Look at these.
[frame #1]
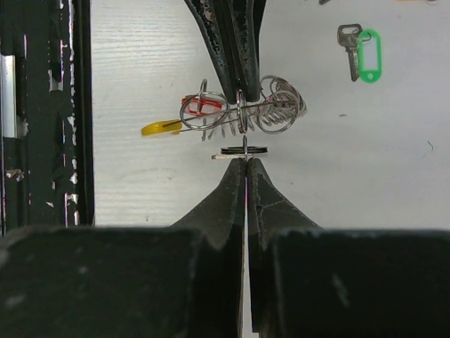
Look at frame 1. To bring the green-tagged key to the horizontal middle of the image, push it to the left.
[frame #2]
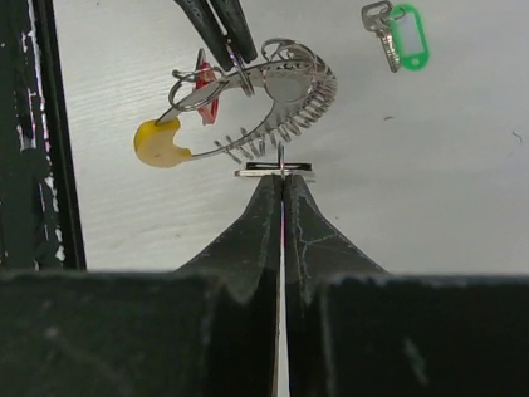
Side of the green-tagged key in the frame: right.
